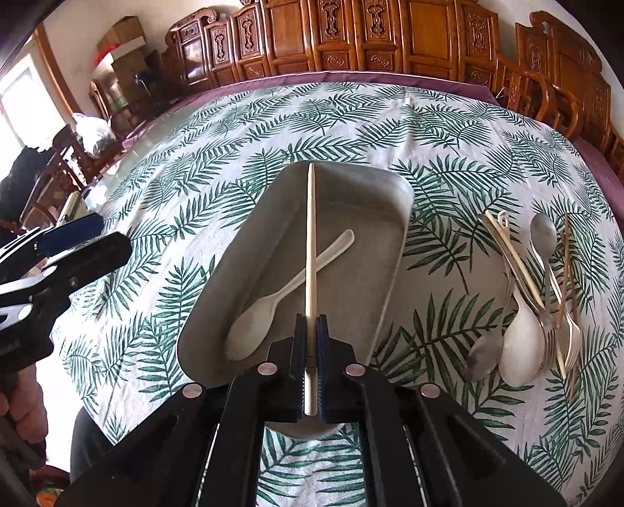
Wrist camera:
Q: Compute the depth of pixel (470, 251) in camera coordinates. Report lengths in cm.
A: 19.6 centimetres
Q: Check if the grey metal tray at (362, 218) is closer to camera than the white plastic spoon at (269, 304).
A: no
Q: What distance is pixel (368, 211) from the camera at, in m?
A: 0.232 metres
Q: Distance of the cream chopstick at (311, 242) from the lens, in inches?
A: 5.9 inches
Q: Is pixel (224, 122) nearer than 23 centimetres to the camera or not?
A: no
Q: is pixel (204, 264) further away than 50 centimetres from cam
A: no
